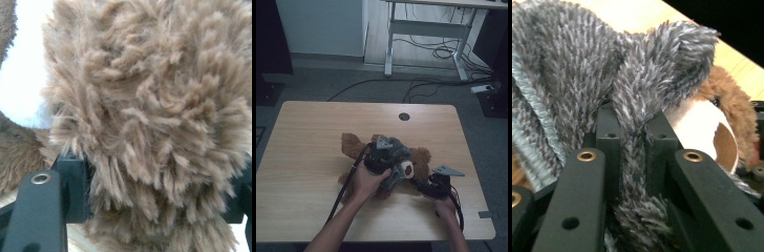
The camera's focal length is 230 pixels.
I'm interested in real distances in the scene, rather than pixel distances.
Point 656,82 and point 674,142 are 30 millimeters apart.
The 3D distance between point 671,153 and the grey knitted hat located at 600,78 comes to 46 millimeters.
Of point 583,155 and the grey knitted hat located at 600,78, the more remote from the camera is the grey knitted hat located at 600,78.
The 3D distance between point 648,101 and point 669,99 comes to 15 millimeters.
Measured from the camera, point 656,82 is 102 millimeters away.
